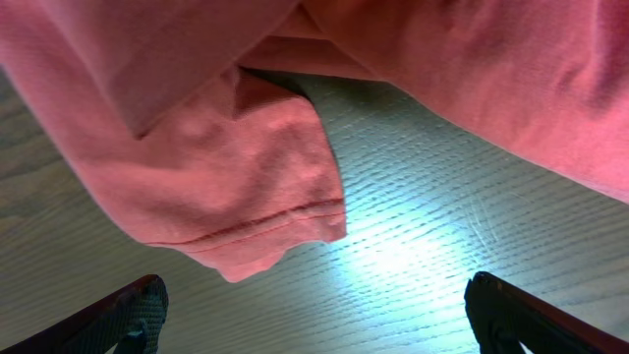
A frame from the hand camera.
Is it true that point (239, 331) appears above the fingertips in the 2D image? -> No.
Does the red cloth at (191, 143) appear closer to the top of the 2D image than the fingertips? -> Yes.
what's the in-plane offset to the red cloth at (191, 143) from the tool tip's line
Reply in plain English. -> To face the red cloth head-on, the hand should translate 0.050 m to the left and 0.028 m up.
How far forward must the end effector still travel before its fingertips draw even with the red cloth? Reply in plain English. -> Along the tool axis, the red cloth sits beyond the tool tip by 0.050 m.
